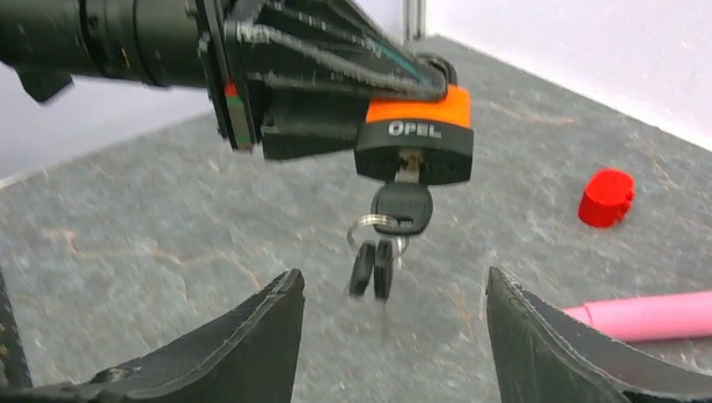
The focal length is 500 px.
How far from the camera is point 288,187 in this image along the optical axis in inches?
22.26

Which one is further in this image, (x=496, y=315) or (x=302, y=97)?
(x=302, y=97)

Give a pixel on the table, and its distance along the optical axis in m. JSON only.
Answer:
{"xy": [200, 234], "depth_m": 0.513}

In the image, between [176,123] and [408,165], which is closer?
[408,165]

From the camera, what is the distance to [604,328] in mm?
358

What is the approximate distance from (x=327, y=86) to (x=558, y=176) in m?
0.42

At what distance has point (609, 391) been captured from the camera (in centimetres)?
6.0

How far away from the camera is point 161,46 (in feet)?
0.75

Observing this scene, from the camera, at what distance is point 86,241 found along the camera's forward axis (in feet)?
1.70

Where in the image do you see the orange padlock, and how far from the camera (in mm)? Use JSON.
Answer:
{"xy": [415, 134], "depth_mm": 188}

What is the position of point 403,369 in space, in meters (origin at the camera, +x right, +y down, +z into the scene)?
(0.037, 0.128, 0.374)

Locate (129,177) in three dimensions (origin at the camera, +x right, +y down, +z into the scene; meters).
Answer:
(-0.259, -0.027, 0.599)

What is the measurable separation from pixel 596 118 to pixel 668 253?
251mm

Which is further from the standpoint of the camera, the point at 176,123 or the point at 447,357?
the point at 176,123

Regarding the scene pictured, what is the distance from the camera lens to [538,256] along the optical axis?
45.4 cm

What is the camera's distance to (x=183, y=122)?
69.6 centimetres

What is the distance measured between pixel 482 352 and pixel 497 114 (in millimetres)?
378

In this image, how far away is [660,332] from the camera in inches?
14.01

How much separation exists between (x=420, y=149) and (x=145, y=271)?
14.72 inches
